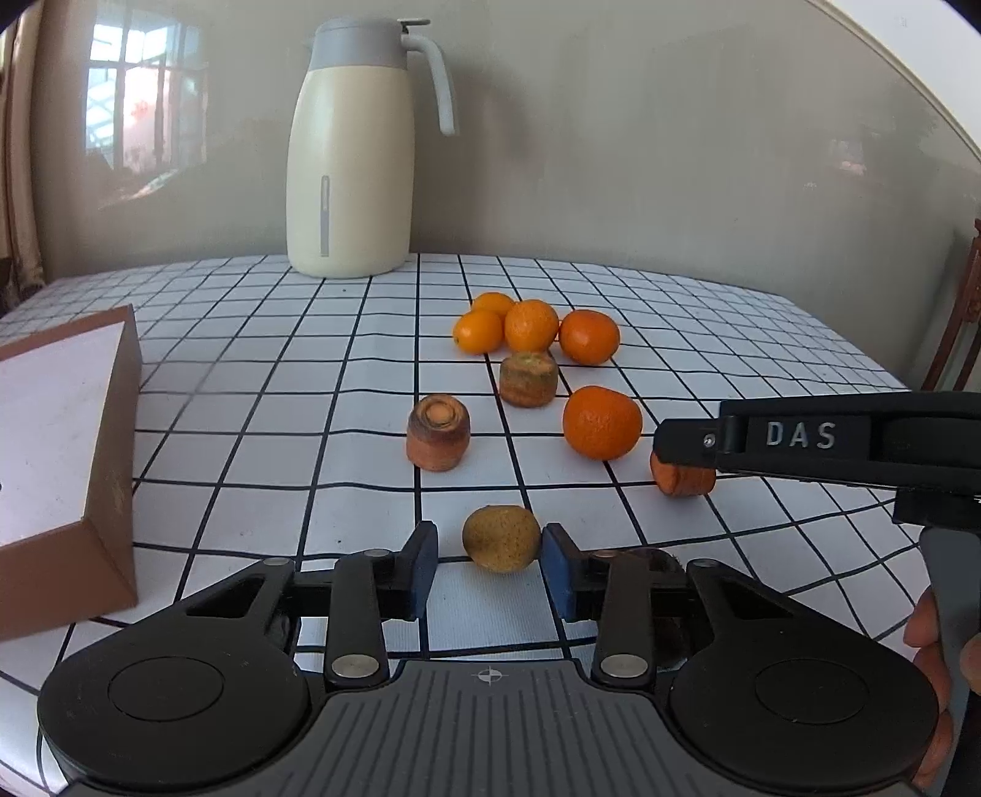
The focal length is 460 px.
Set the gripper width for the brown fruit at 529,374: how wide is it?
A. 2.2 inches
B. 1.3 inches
B.
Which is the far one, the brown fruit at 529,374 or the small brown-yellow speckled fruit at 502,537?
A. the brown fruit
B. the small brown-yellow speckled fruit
A.
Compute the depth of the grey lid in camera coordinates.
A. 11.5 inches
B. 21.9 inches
A.
